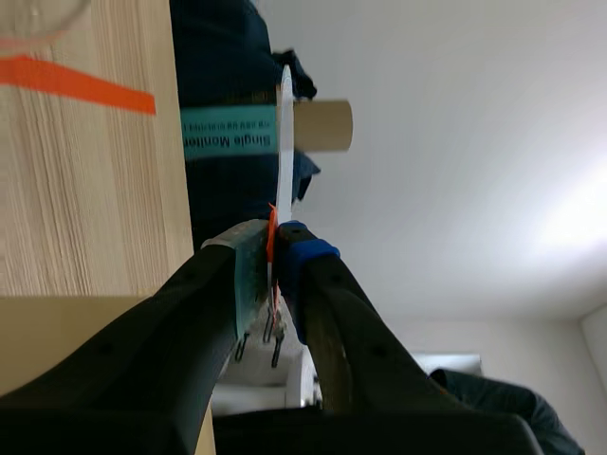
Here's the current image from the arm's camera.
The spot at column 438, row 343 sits 2.340m from the camera.
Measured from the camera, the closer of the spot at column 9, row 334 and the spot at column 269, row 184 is the spot at column 9, row 334.
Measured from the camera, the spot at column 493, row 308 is 2.144m away.
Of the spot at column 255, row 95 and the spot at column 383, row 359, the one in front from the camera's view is the spot at column 383, row 359.
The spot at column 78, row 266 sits 0.252m from the camera.
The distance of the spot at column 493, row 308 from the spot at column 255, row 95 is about 2.112m.
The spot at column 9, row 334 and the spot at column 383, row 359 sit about 0.171m from each other.
